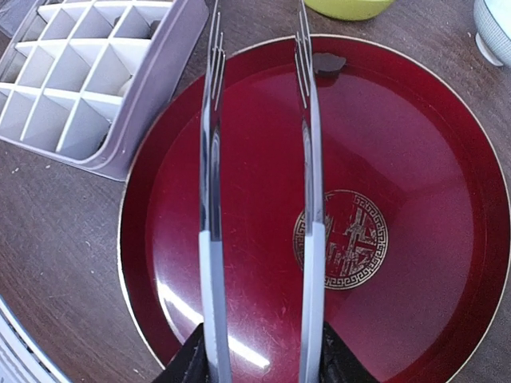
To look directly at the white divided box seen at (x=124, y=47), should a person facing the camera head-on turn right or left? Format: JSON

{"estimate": "right"}

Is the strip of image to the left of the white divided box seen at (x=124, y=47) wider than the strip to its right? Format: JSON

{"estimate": "no"}

